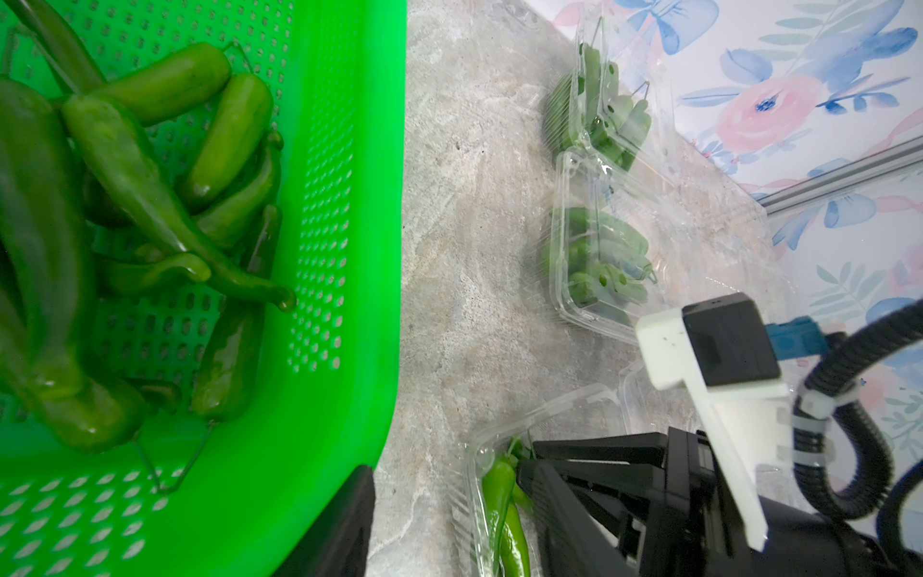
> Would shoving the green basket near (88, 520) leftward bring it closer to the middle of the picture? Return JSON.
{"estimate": "no"}
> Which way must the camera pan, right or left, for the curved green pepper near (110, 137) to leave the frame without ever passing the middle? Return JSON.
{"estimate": "right"}
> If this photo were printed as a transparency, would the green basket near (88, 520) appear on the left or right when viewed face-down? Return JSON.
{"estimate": "right"}
